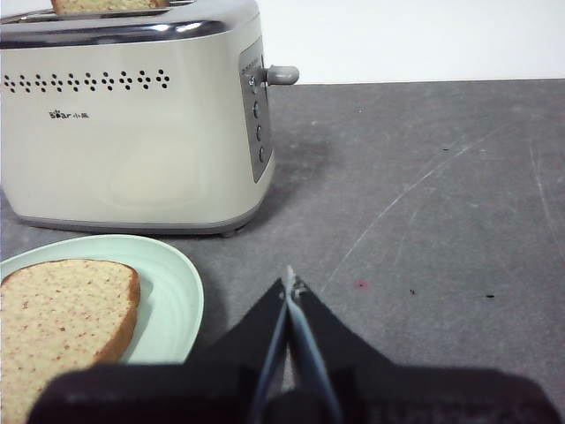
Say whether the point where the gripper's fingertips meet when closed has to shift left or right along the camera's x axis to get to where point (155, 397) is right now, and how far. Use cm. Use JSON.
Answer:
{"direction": "left", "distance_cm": 1.7}

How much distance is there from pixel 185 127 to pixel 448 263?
22.7cm

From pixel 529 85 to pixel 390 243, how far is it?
49.6 centimetres

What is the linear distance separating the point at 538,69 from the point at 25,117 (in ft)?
2.388

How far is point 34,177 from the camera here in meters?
0.343

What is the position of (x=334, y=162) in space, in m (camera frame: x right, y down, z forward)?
(0.053, -0.058, 0.474)

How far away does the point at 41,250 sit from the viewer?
0.323 m

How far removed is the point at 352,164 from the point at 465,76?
36.7 centimetres

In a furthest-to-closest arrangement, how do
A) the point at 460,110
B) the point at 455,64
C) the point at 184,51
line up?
the point at 455,64
the point at 460,110
the point at 184,51

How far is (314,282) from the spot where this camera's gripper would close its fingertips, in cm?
17.7

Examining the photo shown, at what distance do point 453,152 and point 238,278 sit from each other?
1.005 ft

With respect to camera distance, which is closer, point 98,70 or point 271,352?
point 271,352

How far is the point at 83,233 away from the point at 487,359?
350 mm

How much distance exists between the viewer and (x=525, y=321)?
0.861 ft

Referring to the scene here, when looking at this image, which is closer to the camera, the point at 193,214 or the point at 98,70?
the point at 98,70

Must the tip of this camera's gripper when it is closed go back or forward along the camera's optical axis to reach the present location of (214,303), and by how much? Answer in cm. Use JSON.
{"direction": "forward", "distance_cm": 16.4}

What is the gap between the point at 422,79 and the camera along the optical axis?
70.4cm

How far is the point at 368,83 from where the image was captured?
72.7 centimetres

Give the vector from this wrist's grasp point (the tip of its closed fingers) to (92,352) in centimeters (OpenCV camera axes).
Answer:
(-11.9, 5.9, 10.7)

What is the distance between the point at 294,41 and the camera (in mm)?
709

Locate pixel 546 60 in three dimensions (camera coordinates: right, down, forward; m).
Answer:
(0.419, -0.246, 0.652)

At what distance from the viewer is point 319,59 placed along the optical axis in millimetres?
718

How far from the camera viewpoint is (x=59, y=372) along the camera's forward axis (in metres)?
0.229

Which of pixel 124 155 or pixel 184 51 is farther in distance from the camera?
pixel 124 155

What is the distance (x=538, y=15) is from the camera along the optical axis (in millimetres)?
619

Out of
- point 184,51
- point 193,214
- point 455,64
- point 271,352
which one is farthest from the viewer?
point 455,64

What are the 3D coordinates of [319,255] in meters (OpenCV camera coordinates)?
(0.025, 0.038, 0.333)
